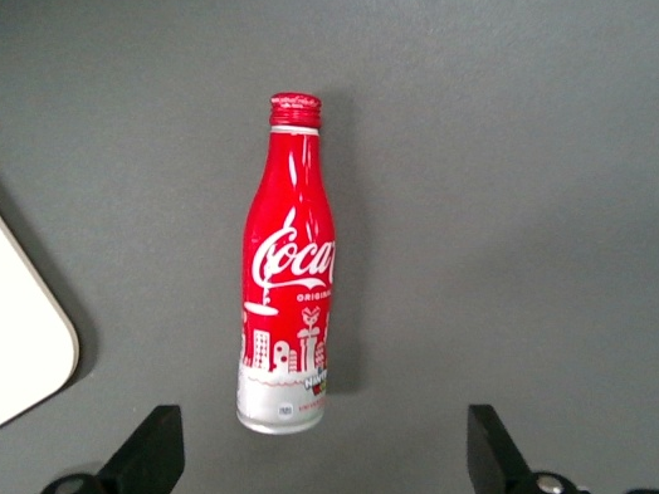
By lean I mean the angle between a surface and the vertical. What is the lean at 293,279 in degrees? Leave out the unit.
71
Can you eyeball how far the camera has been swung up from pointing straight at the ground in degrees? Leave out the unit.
10
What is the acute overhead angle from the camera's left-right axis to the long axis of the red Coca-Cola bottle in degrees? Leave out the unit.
86
